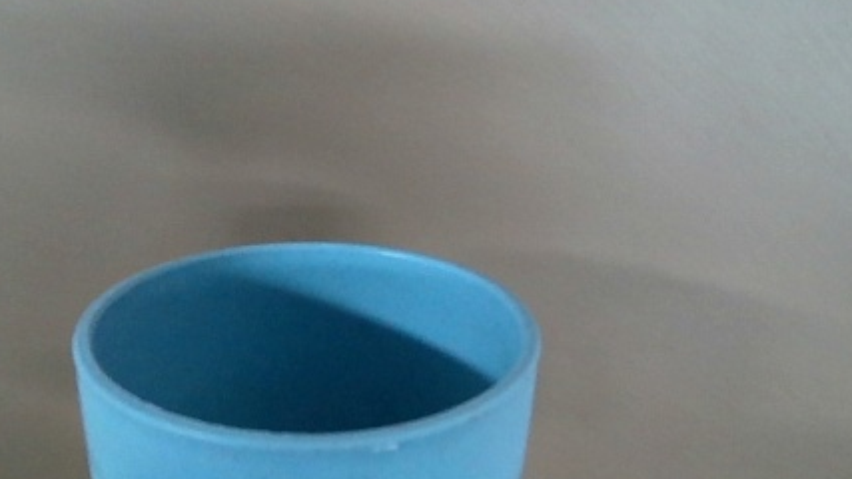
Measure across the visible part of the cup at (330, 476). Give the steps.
Physical span ≈ 6.8 cm
Opposite edges: (92, 476), (519, 476)
Apparent span = 519 − 92 = 427 px
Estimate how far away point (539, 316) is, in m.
0.24
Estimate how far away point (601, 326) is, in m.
0.24
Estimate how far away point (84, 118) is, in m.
0.25
